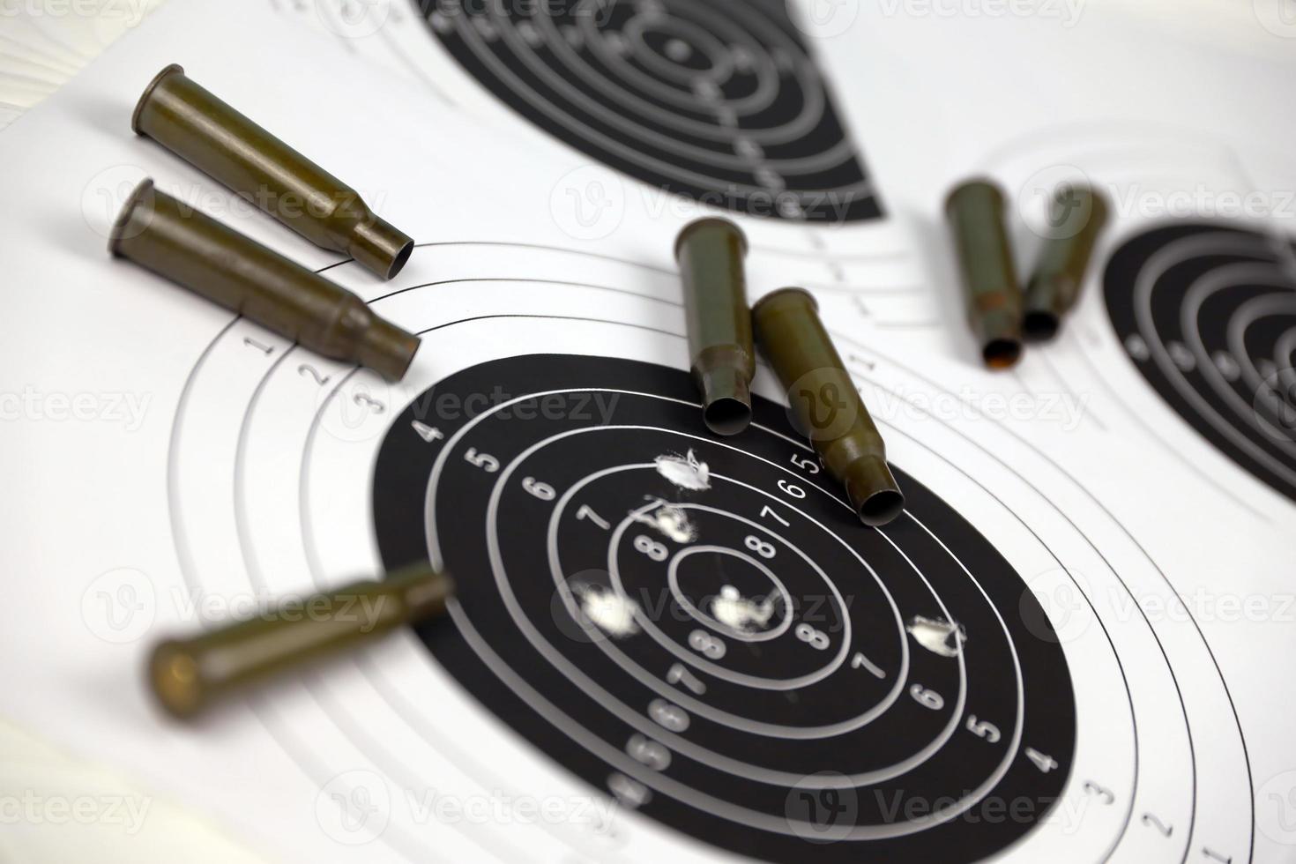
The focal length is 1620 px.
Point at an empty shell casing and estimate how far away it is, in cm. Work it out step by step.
Pixel: (256, 281)
Opposite edges: (121, 214), (408, 361)
Apparent size = √((408 - 121)² + (361 - 214)²) = 322 px
Actual size ≈ 5.1 cm
Depth = focal length · actual size / apparent size = 1620 · 5.1 / 322 = 25.7 cm
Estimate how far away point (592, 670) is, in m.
0.235
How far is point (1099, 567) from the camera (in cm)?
28.3
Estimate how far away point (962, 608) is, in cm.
26.5
